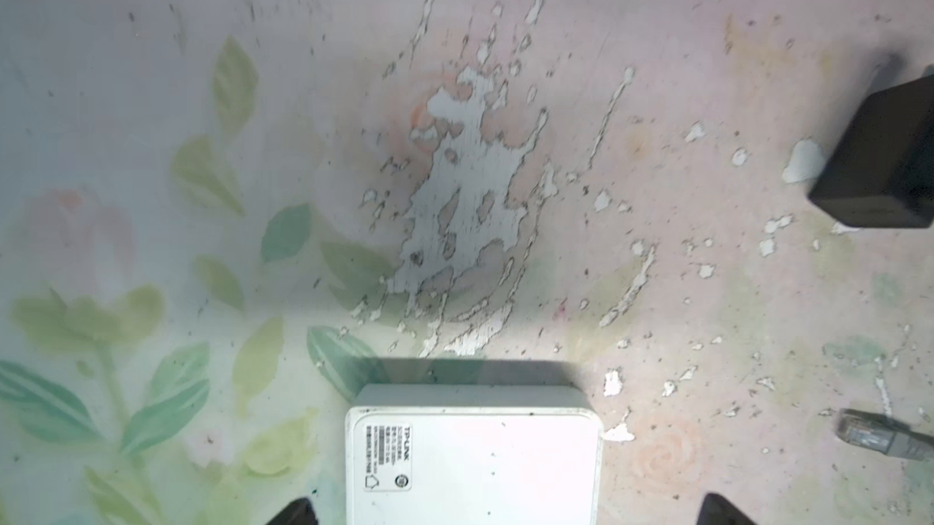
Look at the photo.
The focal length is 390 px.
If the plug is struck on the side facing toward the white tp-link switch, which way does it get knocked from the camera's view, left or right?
Right
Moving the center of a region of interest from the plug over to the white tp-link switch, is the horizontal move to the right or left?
Left
